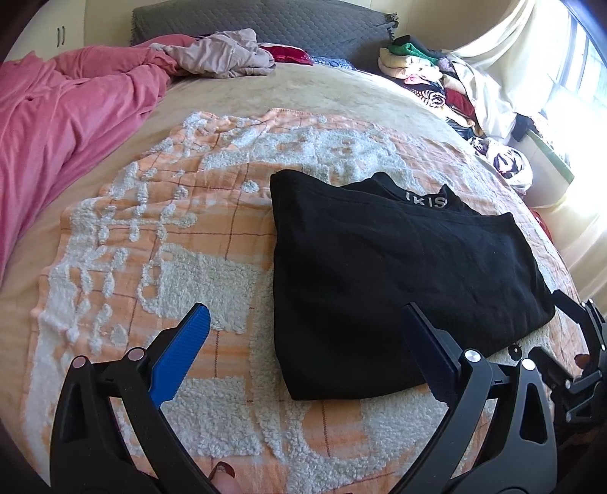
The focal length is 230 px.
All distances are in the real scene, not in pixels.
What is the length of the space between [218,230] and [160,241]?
6.3cm

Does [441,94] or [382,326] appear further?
[441,94]

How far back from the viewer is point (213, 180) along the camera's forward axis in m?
0.256

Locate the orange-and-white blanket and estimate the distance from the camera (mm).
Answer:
[159,236], 205 mm

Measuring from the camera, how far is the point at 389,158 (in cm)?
39.8

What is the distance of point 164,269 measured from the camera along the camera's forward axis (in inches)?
7.33

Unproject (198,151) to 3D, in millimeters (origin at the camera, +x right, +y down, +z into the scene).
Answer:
(-157, -137, 309)

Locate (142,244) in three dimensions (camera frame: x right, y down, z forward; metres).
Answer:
(-0.162, 0.002, 0.196)

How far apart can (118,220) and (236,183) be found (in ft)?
0.498

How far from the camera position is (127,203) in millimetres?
209

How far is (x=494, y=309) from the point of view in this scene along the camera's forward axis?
0.618 ft

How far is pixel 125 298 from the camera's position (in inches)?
6.35

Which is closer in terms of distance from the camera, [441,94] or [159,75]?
[159,75]

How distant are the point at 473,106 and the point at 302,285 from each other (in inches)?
73.53

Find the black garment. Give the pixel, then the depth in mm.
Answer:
(398, 274), 190 mm

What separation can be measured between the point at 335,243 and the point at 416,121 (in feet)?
2.380

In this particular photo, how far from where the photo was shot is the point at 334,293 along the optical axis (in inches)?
6.95

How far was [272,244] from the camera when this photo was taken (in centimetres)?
22.5

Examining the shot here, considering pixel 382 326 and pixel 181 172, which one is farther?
pixel 181 172
